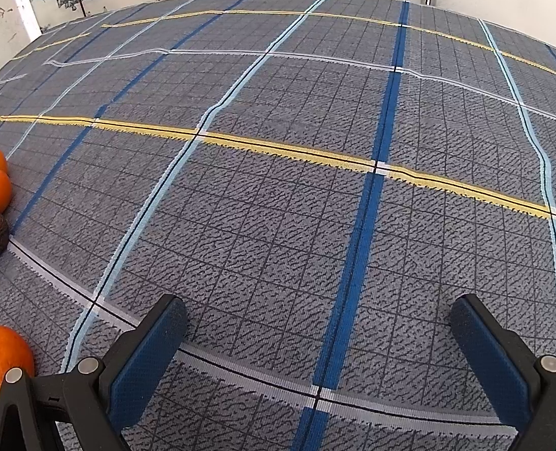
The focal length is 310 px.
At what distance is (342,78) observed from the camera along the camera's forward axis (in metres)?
0.177

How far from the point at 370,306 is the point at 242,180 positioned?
2.93 inches

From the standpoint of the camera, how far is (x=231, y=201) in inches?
5.00

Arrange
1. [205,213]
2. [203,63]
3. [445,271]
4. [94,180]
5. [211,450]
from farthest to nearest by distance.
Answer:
1. [203,63]
2. [94,180]
3. [205,213]
4. [445,271]
5. [211,450]

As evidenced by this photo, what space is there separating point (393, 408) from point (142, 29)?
1.334 ft

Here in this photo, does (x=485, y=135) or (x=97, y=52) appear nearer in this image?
(x=485, y=135)

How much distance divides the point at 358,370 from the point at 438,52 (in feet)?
0.783

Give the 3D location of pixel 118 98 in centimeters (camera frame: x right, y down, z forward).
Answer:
(-12.1, -9.0, 19.5)

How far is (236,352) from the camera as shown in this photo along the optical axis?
93 millimetres

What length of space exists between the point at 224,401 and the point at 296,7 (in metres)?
0.343

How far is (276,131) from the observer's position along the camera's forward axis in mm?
152

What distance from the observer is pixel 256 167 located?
5.46 inches

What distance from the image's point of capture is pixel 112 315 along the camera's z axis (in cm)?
10.2

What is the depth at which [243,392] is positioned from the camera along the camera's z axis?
3.39 inches

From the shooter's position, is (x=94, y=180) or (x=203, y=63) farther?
(x=203, y=63)

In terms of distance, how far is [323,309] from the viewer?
0.324 feet

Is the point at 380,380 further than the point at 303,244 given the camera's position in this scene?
No

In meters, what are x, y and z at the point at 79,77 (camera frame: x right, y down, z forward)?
(-0.203, -0.139, 0.238)

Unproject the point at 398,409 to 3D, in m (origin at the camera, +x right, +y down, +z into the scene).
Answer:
(0.034, 0.056, 0.076)

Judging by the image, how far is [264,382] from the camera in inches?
3.44

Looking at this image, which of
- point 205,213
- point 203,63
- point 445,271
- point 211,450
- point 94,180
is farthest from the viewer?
point 203,63

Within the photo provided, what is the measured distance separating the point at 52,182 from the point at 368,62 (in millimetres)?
221
